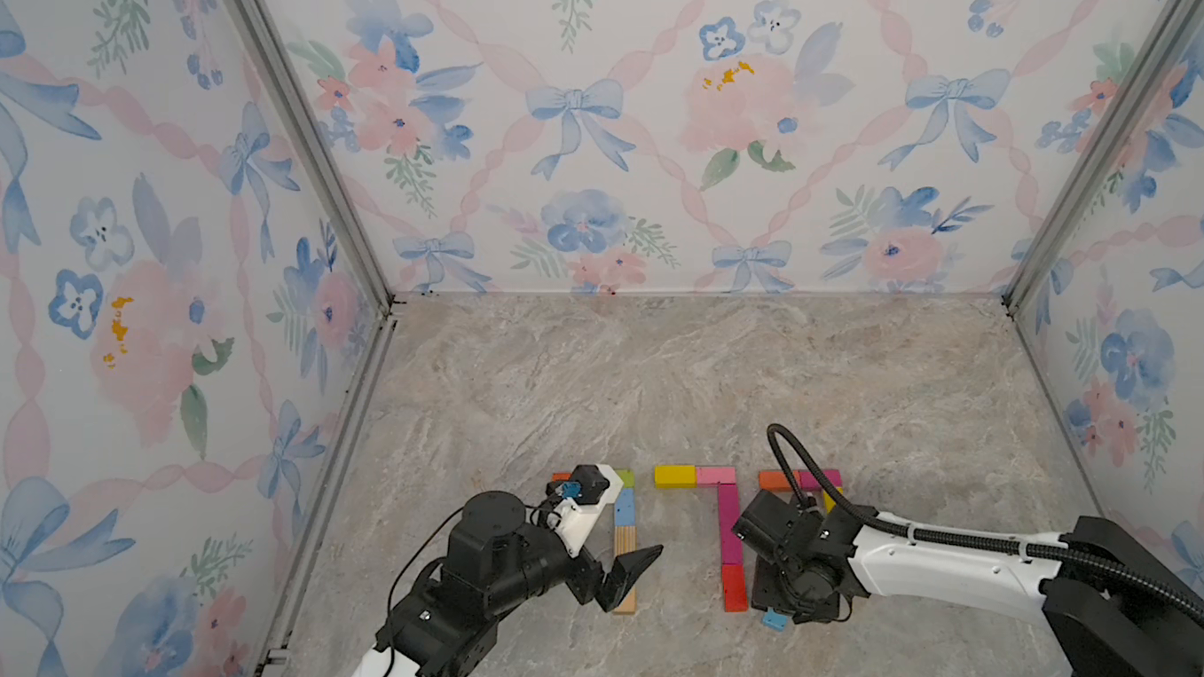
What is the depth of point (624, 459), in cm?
102.3
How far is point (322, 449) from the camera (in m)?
1.076
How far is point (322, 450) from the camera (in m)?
1.076
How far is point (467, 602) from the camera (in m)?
0.603
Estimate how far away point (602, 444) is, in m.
1.041
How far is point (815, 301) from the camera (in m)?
1.239
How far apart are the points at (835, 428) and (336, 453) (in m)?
0.808
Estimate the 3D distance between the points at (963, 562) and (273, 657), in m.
0.839
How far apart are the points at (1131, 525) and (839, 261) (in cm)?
61.4
